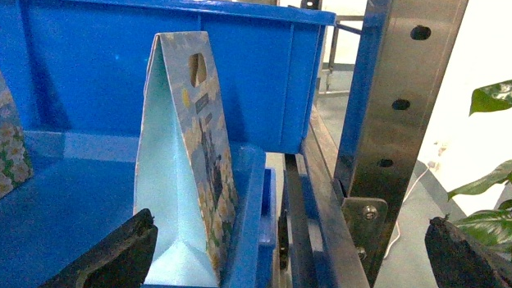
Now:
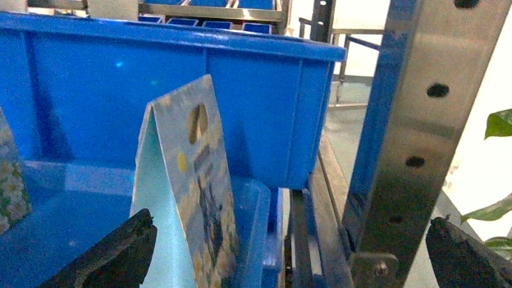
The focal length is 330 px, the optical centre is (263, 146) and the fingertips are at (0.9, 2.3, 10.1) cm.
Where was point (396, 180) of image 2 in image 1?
[383, 124]
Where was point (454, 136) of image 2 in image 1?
[436, 79]
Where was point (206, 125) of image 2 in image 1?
[205, 76]
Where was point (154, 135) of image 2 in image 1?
[161, 64]
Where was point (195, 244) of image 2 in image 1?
[199, 176]
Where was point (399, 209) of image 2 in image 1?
[386, 153]
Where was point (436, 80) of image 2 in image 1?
[419, 23]
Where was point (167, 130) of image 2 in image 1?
[173, 63]
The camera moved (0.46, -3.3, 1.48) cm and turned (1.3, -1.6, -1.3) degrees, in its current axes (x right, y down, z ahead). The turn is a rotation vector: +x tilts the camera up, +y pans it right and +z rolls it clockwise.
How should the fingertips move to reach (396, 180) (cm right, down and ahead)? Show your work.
Same point in image 1: (383, 124)
Lens distortion: small
Without the rotation = (383, 124) rotated by (-1.3, 1.6, 1.3) degrees = (394, 134)
Disparity in y = 134 - 180 = -46 px
Pixels from centre = 134 - 146 = -12 px
Depth = (focal length * move down - pixels from centre * move ahead) / disparity = (330 * (-3.3) - (-12) * 1.48) / (-46) = (-1089 - (-17.76)) / (-46) = -1071.24 / (-46) = 23.3 cm
Right of the camera = (x - centre x) * depth / focal length = (396 - 263) * 23.3 / 330 = 9.4 cm
Down from the camera = (y - centre y) * depth / focal length = (180 - 146) * 23.3 / 330 = 2.4 cm
Offset = (right, down, depth) - fingertips = (9.4, 2.4, 23.3) - (0.9, 2.3, 10.1) = (8.5, 0.1, 13.2) cm
Between the fingers? no
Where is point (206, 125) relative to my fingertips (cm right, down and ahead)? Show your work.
Same point in image 1: (205, 76)
Lens distortion: small
Without the rotation = (205, 76) rotated by (-1.3, 1.6, 1.3) degrees = (216, 83)
Disparity in y = 83 - 125 = -42 px
Pixels from centre = 83 - 146 = -63 px
Depth = (focal length * move down - pixels from centre * move ahead) / disparity = (330 * (-3.3) - (-63) * 1.48) / (-42) = (-1089 - (-93.24)) / (-42) = -995.76 / (-42) = 23.7 cm
Right of the camera = (x - centre x) * depth / focal length = (206 - 263) * 23.7 / 330 = -4.1 cm
Down from the camera = (y - centre y) * depth / focal length = (125 - 146) * 23.7 / 330 = -1.5 cm
Offset = (right, down, depth) - fingertips = (-4.1, -1.5, 23.7) - (0.9, 2.3, 10.1) = (-5.0, -3.8, 13.6) cm
Between the fingers? no
